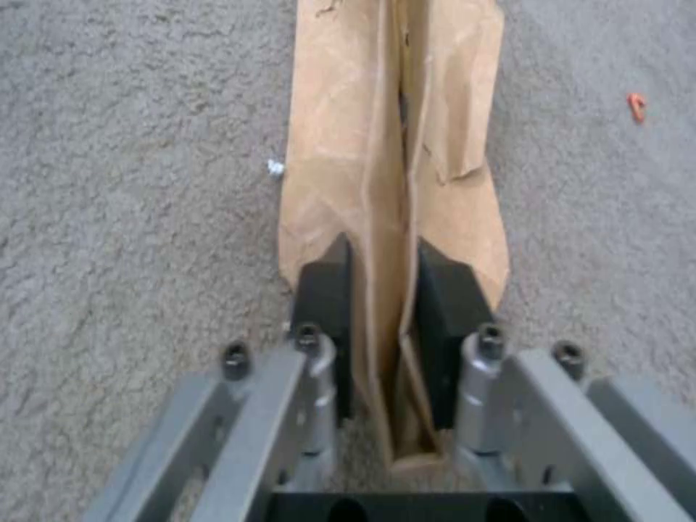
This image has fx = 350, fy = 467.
**Would you say the paper bag at [391, 189] or the spot at pixel [609, 367] is farther from the camera?**
the spot at pixel [609, 367]

**Compare the depth of the spot at pixel [125, 140] and the spot at pixel [32, 445]; which is closer to the camera?**
the spot at pixel [32, 445]

**In this picture, how far from the camera is the spot at pixel [670, 386] in millimetres? No need to be exact. Don't use digits.**
one hundred fifty-nine millimetres

